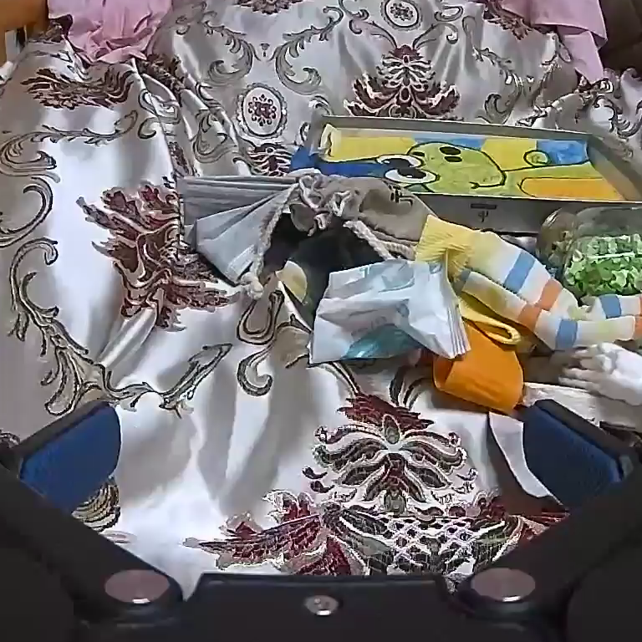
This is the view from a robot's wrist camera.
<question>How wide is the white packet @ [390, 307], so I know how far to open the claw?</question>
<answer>Around 5.0 centimeters</answer>
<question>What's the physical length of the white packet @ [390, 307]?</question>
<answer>Around 7.2 centimeters</answer>
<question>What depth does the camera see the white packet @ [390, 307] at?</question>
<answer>Around 30.9 centimeters</answer>
